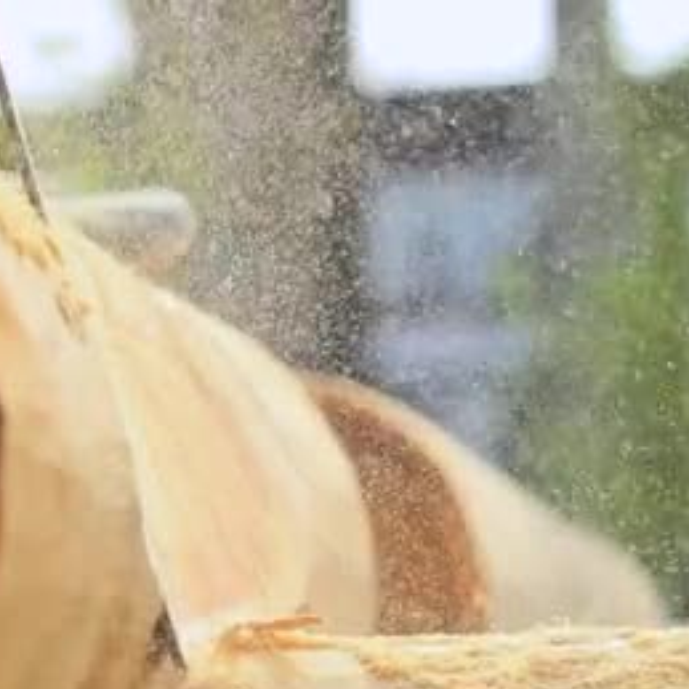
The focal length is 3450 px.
Question: The log @ (472,533) to point (594,339), how far? [metres]
Answer: 0.15

Question: What distance separates the log @ (472,533) from the camera? [metres]
Answer: 1.78

Question: Give me the range from the camera to point (594,339). [metres]
Answer: 1.86

Question: Judging from the image, how far is point (645,3) from point (323,293)? [metres]
Answer: 0.24

